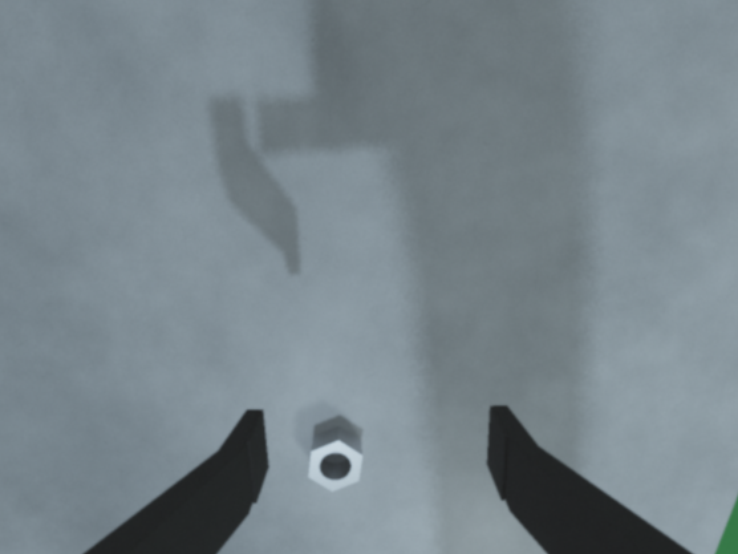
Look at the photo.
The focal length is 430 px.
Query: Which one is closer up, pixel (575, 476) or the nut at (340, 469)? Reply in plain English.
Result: Pixel (575, 476) is closest.
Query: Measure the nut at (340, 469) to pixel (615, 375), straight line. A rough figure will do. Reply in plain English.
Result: Somewhere around 153 millimeters.
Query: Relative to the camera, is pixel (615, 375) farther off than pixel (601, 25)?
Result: yes
